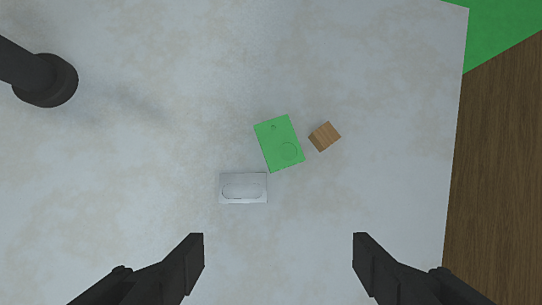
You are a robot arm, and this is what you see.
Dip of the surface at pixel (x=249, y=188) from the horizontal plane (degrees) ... 0 degrees
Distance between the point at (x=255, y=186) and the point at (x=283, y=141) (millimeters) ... 86 mm
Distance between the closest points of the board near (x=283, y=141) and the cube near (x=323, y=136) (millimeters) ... 21 mm
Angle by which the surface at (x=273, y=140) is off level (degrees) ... 0 degrees
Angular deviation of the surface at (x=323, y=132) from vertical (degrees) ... 90 degrees
